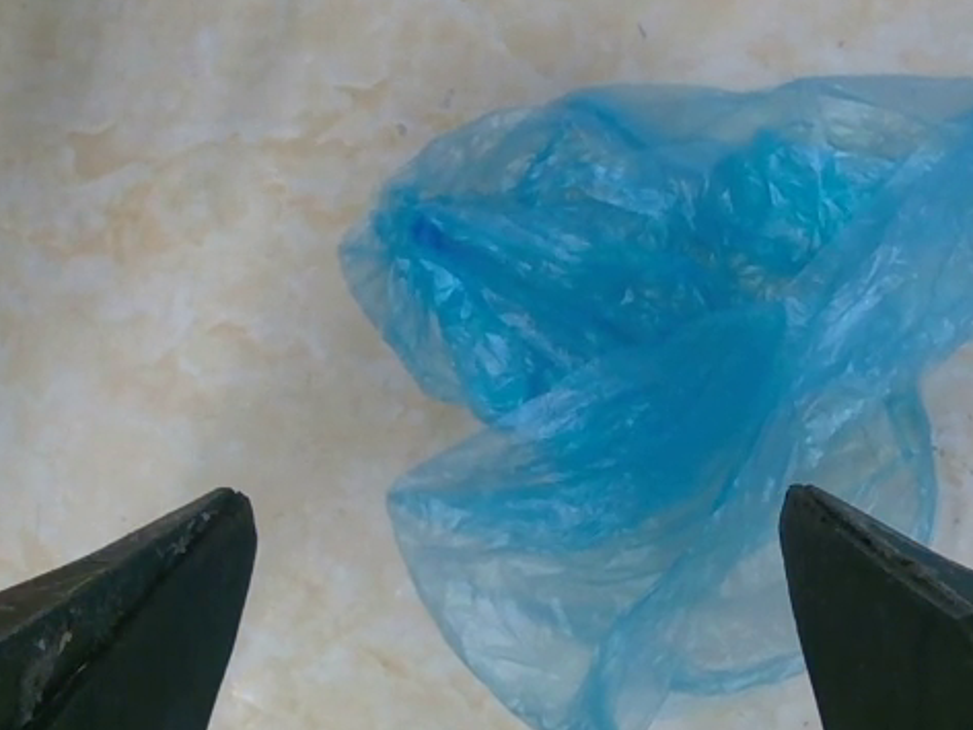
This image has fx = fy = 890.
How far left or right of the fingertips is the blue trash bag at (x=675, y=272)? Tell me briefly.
Just about 0.056 m right.
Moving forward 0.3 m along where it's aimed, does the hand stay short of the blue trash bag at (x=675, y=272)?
No.
